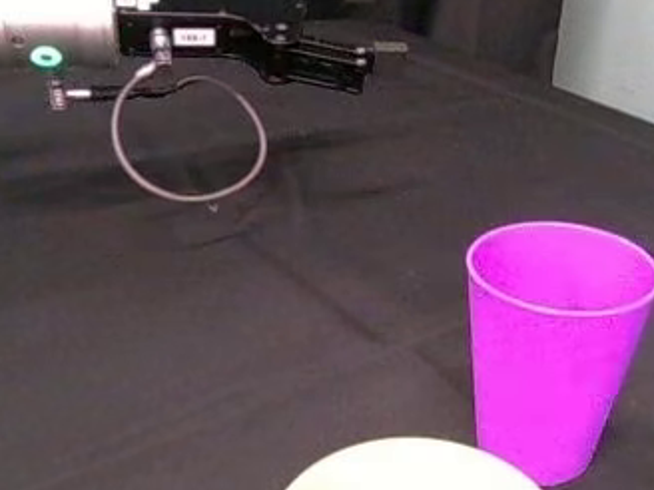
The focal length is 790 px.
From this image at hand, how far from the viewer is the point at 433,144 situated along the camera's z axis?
0.584 metres

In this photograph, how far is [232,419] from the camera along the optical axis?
317 mm

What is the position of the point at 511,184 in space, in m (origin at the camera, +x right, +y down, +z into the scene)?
(0.121, -0.039, 0.519)

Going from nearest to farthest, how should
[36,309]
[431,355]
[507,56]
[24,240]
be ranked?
[431,355]
[36,309]
[24,240]
[507,56]

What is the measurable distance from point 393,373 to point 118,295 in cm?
15.3

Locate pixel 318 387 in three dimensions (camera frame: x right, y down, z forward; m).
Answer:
(-0.004, 0.062, 0.335)

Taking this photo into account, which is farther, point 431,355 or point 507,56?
point 507,56

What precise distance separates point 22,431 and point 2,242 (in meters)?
0.178

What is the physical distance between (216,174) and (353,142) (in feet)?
0.360

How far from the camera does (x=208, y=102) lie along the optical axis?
2.208 ft

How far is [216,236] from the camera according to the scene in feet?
1.521

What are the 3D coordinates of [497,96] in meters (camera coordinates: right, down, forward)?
(0.145, -0.125, 0.680)

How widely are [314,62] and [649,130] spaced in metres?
0.313

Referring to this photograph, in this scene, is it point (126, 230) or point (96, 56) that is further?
point (126, 230)

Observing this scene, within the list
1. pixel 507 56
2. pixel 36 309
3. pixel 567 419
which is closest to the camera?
pixel 567 419

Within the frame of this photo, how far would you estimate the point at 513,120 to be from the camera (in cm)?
62.9

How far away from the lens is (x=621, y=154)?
0.561 meters

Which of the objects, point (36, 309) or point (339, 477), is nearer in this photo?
point (339, 477)

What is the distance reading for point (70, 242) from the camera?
46.0 cm

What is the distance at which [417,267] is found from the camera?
42.4 centimetres

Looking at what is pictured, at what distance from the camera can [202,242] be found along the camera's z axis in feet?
1.497

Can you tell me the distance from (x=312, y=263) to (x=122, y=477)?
0.175m

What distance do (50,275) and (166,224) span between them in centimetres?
7.8
